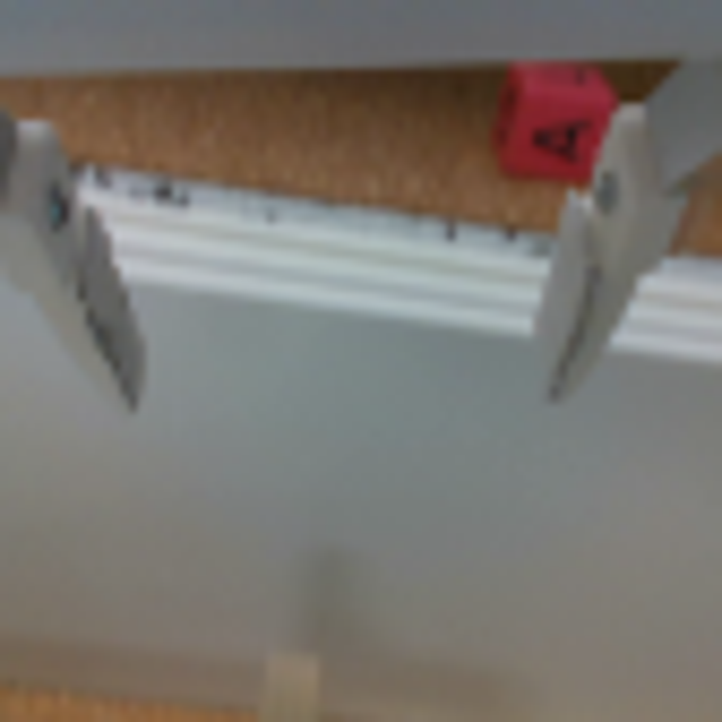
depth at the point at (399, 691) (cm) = 42.1
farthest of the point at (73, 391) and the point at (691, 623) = point at (691, 623)
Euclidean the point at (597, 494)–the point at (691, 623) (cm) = 9.1
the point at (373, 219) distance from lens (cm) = 32.7
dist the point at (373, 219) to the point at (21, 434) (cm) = 15.0
